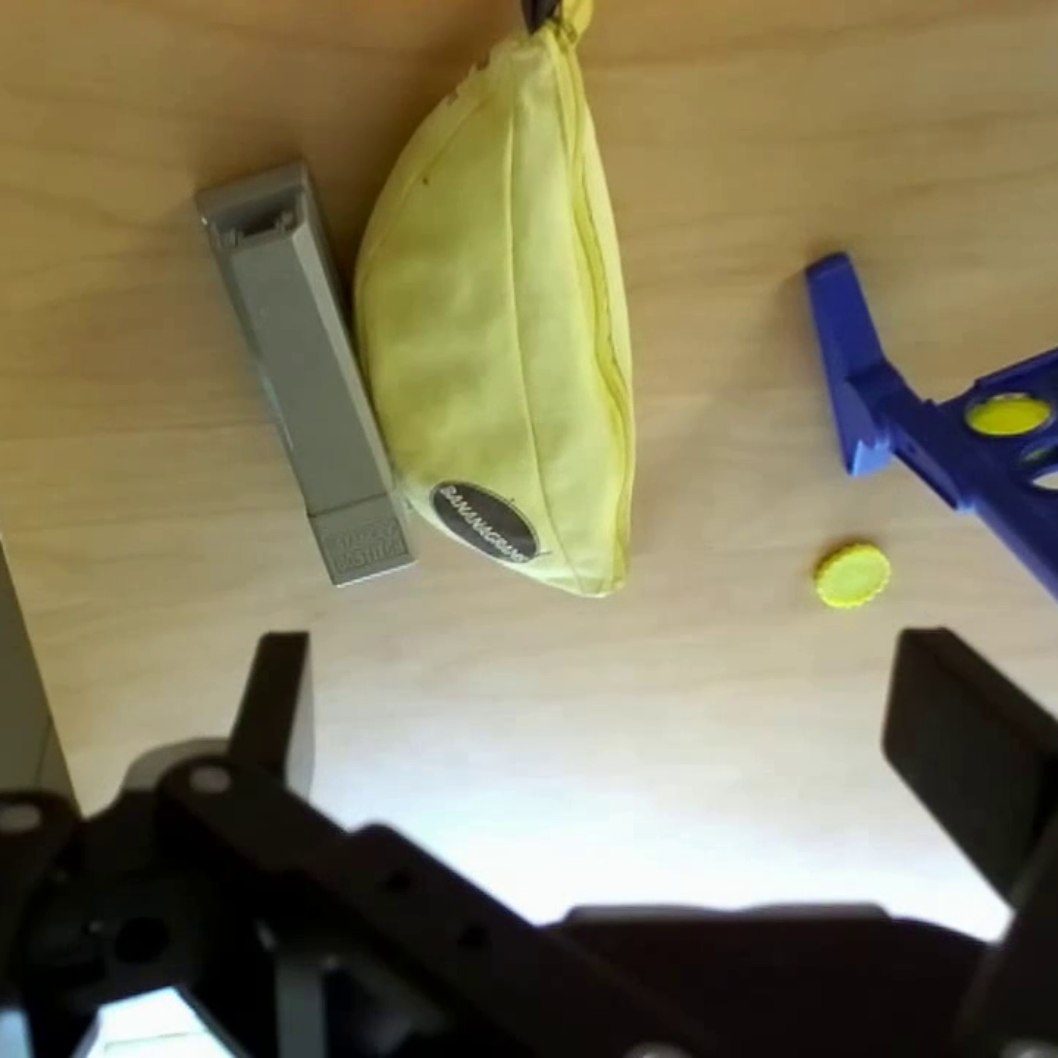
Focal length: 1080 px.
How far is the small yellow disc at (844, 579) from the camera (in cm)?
46.3
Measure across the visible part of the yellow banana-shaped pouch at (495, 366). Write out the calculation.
True span ≈ 17.1 cm
Endpoints: (467, 77), (516, 568)
Span in the image = √((516 - 467)² + (568 - 77)²) = 493 px
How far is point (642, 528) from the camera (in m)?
0.450
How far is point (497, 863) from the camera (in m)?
0.573
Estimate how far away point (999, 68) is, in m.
0.353
